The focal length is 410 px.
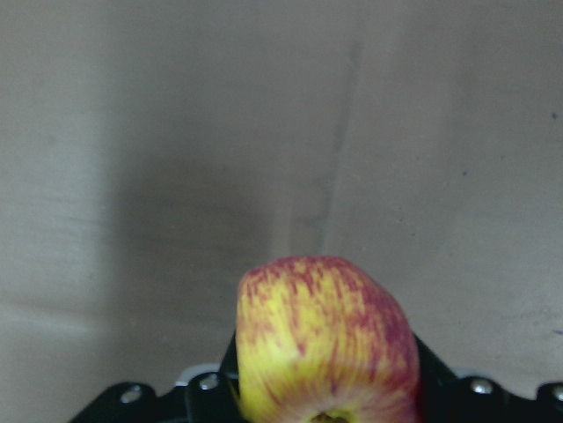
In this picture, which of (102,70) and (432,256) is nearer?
(102,70)

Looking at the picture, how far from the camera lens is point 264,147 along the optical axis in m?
0.203

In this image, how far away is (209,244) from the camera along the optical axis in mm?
213

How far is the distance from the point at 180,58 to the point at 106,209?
83 millimetres

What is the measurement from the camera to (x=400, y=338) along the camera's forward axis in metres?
0.116

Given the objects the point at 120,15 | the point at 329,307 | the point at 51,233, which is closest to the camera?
the point at 329,307

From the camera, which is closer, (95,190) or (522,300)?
(95,190)

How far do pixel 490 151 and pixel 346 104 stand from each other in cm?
7.7

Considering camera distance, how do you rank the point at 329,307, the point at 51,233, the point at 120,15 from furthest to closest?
the point at 51,233 → the point at 120,15 → the point at 329,307

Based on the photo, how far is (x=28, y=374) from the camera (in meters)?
0.227

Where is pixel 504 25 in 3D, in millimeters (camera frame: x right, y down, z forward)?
(103, -88, 194)

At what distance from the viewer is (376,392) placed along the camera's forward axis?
0.355ft

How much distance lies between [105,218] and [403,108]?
0.522 ft

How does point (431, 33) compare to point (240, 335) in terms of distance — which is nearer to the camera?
point (240, 335)

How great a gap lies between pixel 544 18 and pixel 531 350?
6.95 inches

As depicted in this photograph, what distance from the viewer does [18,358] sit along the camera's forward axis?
0.737 feet

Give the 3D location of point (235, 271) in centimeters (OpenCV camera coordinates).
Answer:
(-2.8, 3.2, 21.7)

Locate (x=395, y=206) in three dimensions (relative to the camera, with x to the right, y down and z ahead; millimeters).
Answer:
(55, -2, 211)

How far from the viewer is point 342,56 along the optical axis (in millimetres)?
195

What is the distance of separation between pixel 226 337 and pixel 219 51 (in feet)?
0.483

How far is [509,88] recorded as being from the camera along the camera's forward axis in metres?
0.201

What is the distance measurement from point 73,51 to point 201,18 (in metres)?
0.062

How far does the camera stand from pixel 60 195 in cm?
20.5
